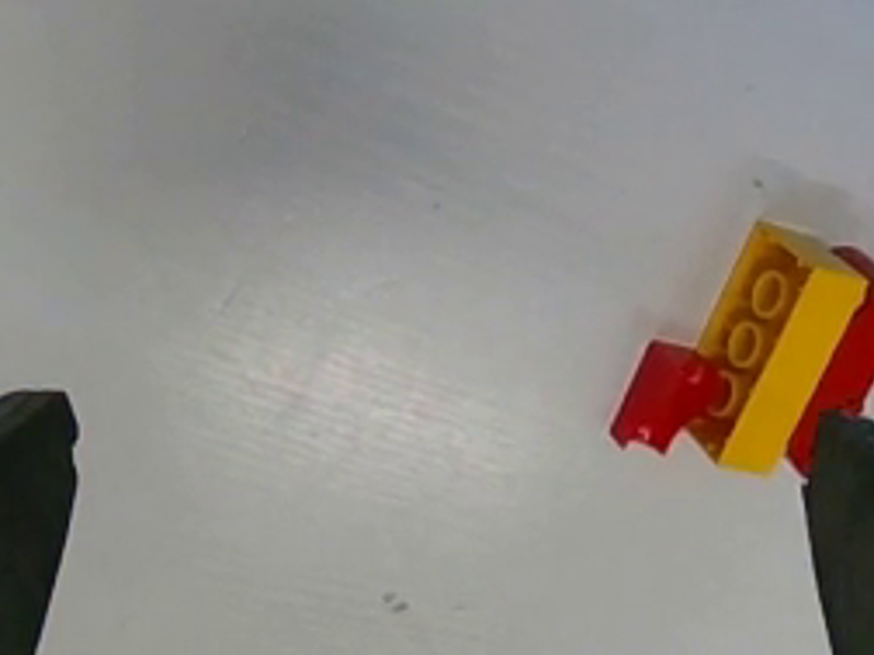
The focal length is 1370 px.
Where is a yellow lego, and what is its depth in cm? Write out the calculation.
Pixel: (789, 303)
Edge pixels: (712, 452), (821, 243)
Size in pixels = sqrt((821 - 712)**2 + (452 - 243)**2) = 236 px
True size ~ 6.5 cm
Distance = focal length * true size / size in pixels = 1370 * 6.5 / 236 = 37.7 cm
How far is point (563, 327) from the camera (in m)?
0.38
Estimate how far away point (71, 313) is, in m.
0.33
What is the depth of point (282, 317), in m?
0.35
